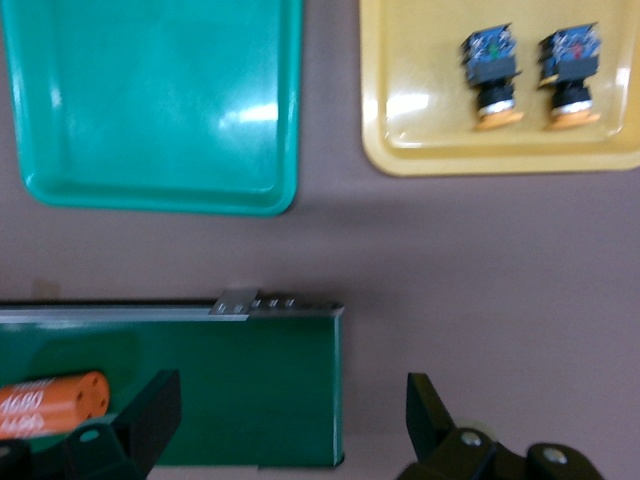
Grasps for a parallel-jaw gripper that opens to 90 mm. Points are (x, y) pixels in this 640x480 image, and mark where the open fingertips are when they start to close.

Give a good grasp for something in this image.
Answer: [[526, 85], [593, 78]]

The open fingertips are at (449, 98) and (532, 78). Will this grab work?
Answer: Yes

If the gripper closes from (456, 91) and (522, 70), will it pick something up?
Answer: Yes

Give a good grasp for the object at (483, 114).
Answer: [[468, 31], [508, 126]]

